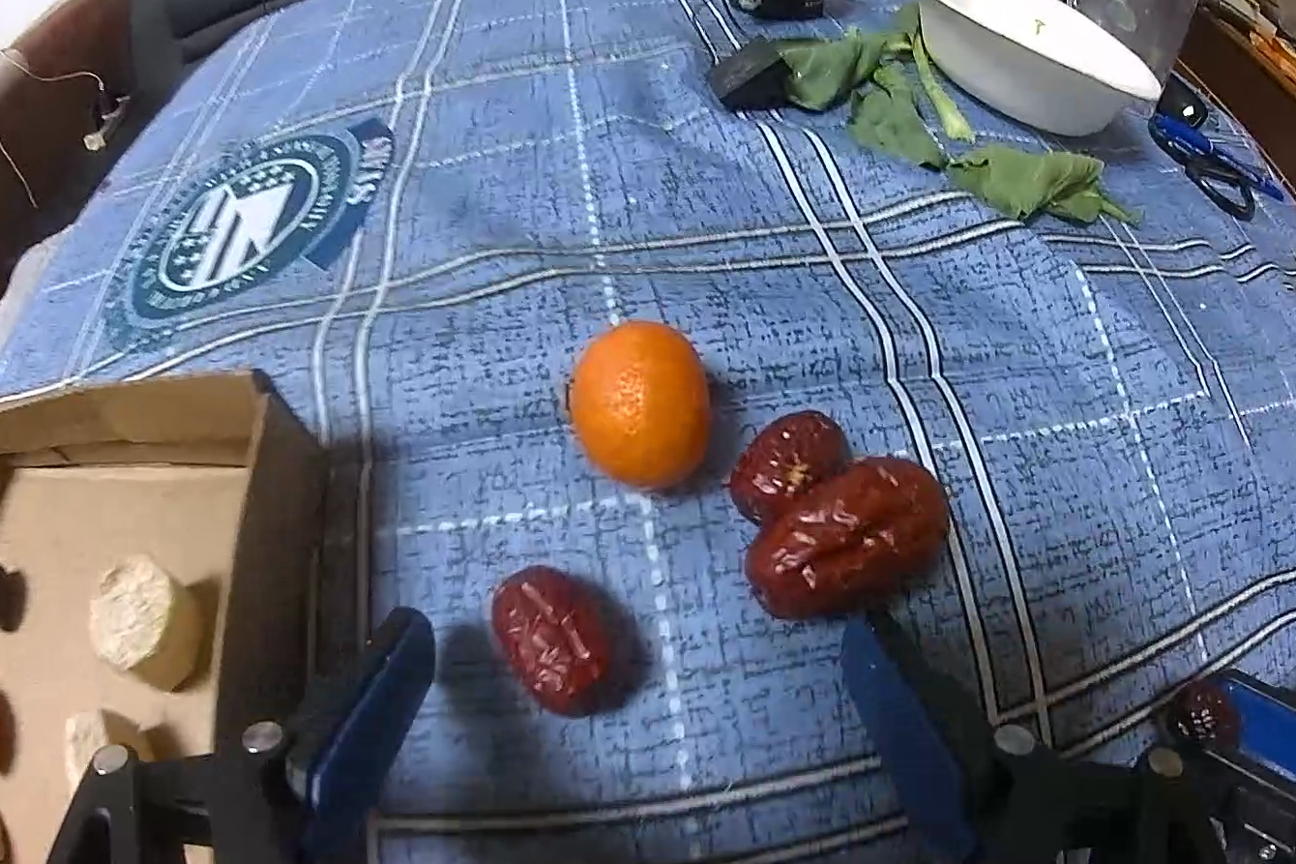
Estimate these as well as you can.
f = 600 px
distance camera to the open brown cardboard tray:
4 in
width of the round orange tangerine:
1 in
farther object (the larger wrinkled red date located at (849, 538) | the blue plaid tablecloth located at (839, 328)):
the blue plaid tablecloth
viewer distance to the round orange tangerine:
4 in
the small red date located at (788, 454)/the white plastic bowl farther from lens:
the white plastic bowl
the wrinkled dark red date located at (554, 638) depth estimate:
4 in
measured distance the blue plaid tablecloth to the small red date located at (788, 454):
2 in
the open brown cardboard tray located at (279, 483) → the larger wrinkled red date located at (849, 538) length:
5 in
